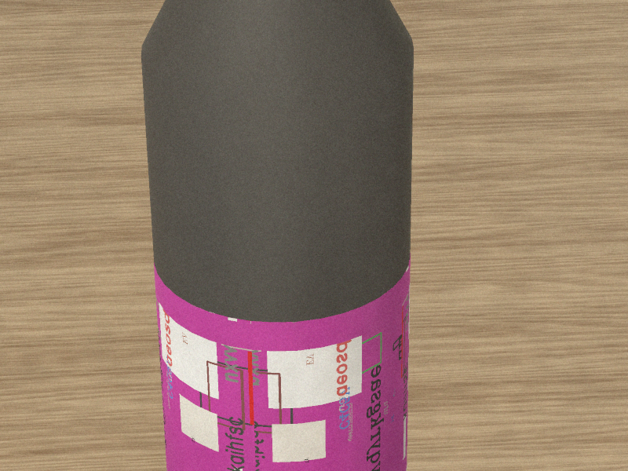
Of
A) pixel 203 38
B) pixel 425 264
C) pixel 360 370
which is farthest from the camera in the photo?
pixel 425 264

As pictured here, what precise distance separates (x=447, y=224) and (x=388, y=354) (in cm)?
202.5

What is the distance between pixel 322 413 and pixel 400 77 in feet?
0.39

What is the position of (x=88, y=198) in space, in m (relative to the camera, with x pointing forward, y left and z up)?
(2.740, 0.322, 0.052)

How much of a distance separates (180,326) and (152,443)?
162.1cm

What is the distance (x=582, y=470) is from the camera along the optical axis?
218.8 centimetres

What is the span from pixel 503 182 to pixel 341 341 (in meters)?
2.16

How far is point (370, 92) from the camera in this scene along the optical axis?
59.2cm

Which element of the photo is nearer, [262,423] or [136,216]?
[262,423]

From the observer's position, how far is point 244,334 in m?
0.63

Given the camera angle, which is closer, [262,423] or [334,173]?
[334,173]

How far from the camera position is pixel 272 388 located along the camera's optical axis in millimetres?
635

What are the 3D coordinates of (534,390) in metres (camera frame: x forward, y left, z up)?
(2.324, -0.268, -0.188)

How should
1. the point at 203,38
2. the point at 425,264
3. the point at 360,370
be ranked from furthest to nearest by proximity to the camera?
1. the point at 425,264
2. the point at 360,370
3. the point at 203,38

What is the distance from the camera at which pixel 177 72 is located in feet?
1.95

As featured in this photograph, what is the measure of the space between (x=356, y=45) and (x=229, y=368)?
4.69 inches

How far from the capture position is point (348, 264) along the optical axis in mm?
617

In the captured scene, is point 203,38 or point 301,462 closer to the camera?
point 203,38

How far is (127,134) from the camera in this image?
2.91 meters

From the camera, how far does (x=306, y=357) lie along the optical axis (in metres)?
0.63

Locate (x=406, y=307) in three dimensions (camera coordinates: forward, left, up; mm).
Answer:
(657, -32, -25)

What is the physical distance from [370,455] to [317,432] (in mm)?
27

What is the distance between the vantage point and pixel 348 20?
58.8cm
